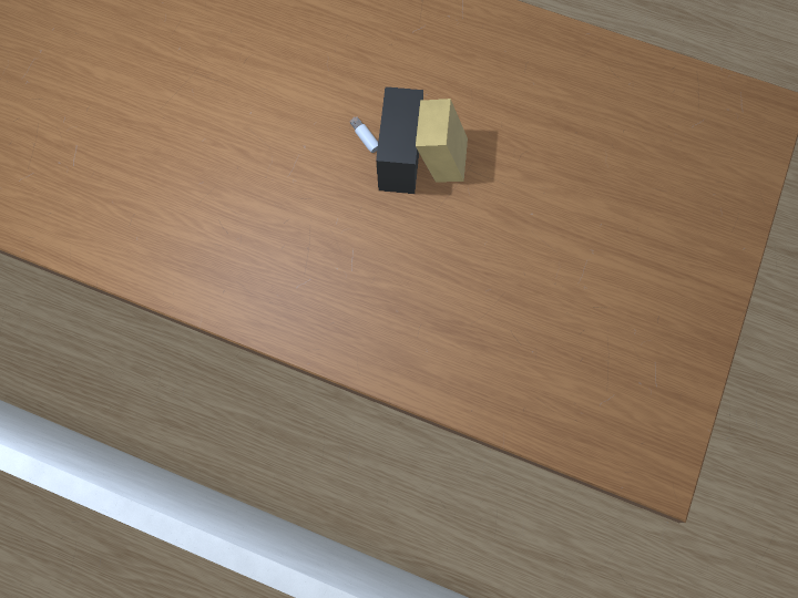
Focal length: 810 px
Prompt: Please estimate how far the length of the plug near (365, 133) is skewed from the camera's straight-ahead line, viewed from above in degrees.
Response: 32

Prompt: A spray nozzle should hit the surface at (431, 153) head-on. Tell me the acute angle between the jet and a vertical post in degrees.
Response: 90

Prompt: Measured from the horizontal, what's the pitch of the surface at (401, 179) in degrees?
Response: 90

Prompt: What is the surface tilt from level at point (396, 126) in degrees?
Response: 0

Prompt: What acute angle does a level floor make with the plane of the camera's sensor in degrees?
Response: 17

